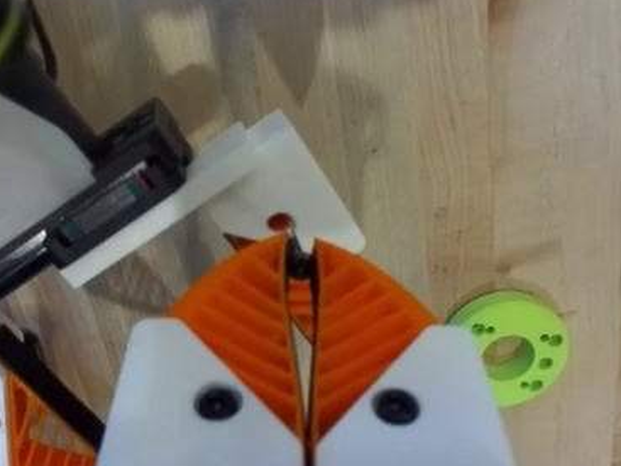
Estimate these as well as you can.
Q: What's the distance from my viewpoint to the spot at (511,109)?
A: 38.6 cm.
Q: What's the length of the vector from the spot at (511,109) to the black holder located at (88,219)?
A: 28.6 cm.
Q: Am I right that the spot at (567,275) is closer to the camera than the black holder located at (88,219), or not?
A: No.
